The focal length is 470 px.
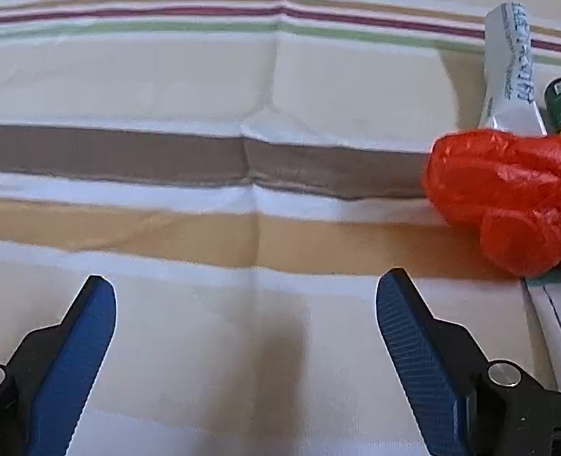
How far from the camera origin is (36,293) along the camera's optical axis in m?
0.150

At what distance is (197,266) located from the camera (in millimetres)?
160

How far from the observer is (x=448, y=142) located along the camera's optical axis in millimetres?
149

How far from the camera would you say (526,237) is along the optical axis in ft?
0.464

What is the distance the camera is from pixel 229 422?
0.129 metres

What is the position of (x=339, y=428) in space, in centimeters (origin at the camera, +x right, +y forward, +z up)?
(1.8, 12.9, -6.0)

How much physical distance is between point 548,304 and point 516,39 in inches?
5.38

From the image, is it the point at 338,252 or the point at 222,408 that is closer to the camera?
the point at 222,408

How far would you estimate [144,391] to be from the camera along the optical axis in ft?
0.436

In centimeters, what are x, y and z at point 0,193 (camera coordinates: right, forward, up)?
(-12.1, 17.5, 1.2)

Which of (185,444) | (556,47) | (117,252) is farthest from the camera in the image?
(556,47)

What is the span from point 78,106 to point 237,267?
122 millimetres

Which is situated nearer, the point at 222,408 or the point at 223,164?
the point at 222,408

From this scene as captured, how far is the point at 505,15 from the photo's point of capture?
213 millimetres

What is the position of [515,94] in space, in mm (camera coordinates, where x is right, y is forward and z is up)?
(110, 190, 58)

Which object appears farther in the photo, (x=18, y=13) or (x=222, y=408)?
(x=18, y=13)

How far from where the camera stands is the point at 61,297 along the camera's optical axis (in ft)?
0.492

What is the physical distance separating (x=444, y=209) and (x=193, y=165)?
0.100m

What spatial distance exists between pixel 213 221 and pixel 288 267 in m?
0.034

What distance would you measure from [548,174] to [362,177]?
0.075 meters

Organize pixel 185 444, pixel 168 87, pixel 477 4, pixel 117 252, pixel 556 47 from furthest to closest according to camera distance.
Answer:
pixel 477 4, pixel 556 47, pixel 168 87, pixel 117 252, pixel 185 444

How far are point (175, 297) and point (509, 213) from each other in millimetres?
114

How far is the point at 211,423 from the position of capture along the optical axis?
0.128 meters
